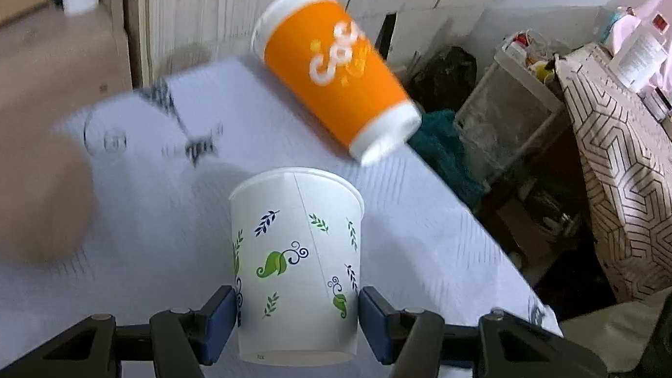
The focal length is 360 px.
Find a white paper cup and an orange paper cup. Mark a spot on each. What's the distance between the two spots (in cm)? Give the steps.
White paper cup: pixel (296, 219), depth ~ 14.3 cm
Orange paper cup: pixel (307, 39), depth ~ 24.7 cm
Offset across the image ~ 12.9 cm
Depth offset = 24.7 - 14.3 = 10.4 cm
Straight-line distance = sqrt(offset across the image**2 + depth offset**2) = sqrt(12.9**2 + 10.4**2) = 16.6 cm
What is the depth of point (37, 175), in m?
0.14
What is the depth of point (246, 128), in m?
0.27
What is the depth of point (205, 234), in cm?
21.8
